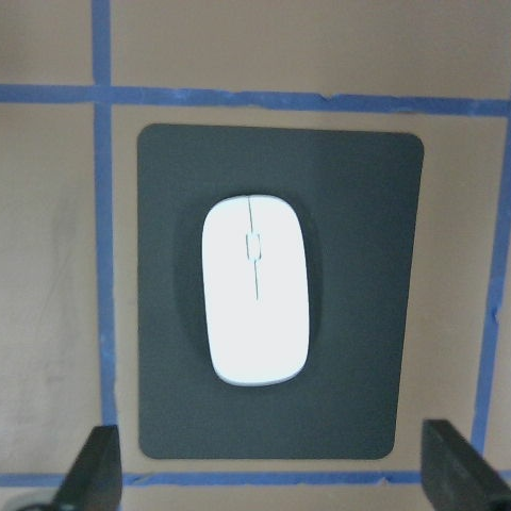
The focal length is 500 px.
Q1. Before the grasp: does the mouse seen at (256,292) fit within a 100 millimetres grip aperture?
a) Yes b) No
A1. a

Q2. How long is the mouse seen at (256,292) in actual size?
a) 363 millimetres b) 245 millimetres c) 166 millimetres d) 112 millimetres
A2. d

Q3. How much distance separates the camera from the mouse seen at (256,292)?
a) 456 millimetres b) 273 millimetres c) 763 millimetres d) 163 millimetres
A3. b

